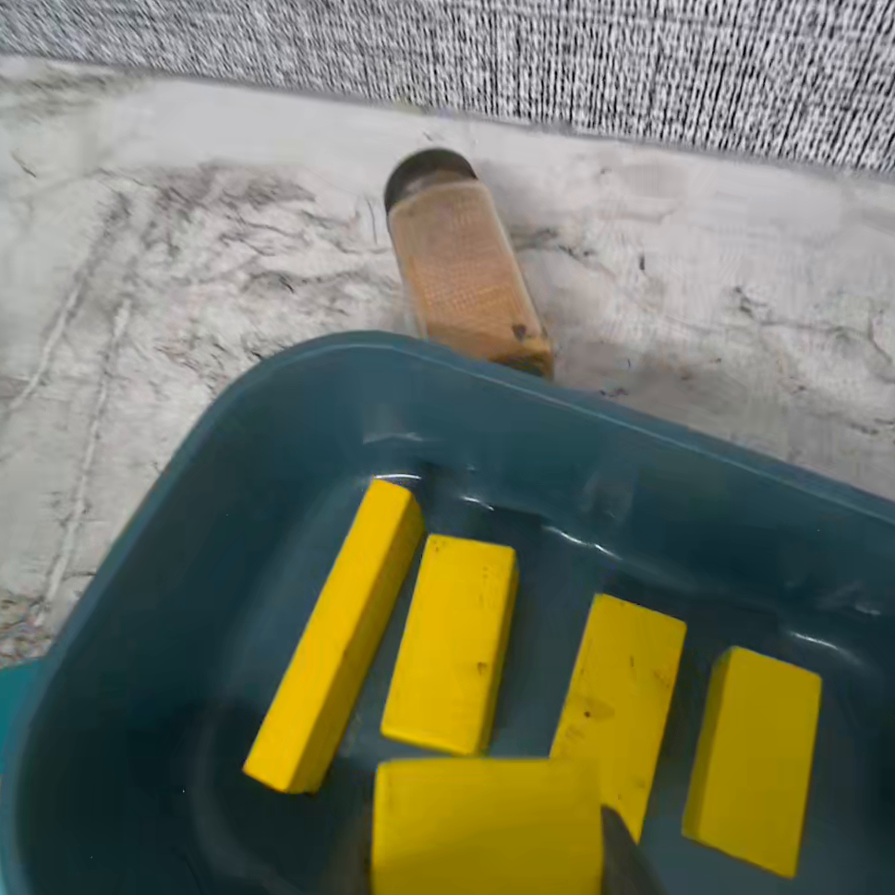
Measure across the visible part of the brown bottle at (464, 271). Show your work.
True size ≈ 4.2 cm
Edge pixels: (407, 295), (513, 252)
Apparent size = √((513 − 407)² + (295 − 252)²) = 114 px
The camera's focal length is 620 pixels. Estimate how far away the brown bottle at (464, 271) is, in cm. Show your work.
Depth = focal length × true size / apparent size = 620 × 4.2 / 114 = 22.8 cm
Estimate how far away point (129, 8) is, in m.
0.368
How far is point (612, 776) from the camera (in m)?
0.177
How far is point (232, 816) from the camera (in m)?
0.195
